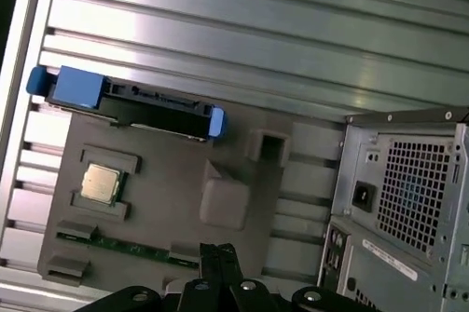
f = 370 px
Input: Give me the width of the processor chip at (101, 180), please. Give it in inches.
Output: ~1.3 inches
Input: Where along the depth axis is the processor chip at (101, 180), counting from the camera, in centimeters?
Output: ~35.0 centimeters
